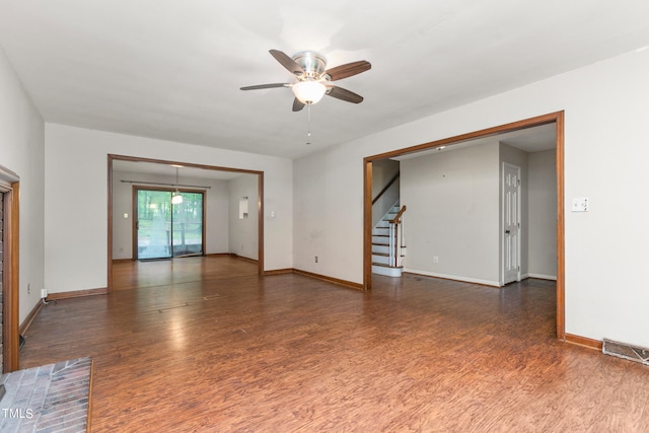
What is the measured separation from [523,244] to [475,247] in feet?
3.70

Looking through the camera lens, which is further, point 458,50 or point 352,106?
point 352,106

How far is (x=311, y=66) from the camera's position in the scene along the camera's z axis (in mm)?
2451

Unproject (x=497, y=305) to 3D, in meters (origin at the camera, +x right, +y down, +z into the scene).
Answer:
(2.22, 1.15, 4.04)

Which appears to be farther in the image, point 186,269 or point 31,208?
point 186,269

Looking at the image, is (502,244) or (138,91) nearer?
(138,91)

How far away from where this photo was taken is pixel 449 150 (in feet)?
19.3

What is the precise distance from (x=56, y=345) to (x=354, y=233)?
3.83 m

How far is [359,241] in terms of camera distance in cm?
507

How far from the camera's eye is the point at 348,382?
2.12 m

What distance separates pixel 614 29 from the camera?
2.18 m

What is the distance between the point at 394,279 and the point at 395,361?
3.46 metres

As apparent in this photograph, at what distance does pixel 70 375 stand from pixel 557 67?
4525mm

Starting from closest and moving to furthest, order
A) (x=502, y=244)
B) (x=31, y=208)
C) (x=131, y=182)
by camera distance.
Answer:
(x=31, y=208), (x=502, y=244), (x=131, y=182)

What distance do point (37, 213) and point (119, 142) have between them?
1.54 metres

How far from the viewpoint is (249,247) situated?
340 inches

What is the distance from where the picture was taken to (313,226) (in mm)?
6094

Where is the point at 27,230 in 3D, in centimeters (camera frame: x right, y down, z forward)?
(-310, 15, 328)

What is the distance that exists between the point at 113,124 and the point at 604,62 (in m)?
5.49

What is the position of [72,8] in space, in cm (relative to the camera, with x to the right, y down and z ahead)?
(-155, -128, 194)

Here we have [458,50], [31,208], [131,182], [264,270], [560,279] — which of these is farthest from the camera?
[131,182]

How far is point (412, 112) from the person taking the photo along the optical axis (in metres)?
3.81

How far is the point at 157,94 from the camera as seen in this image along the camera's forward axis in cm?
328
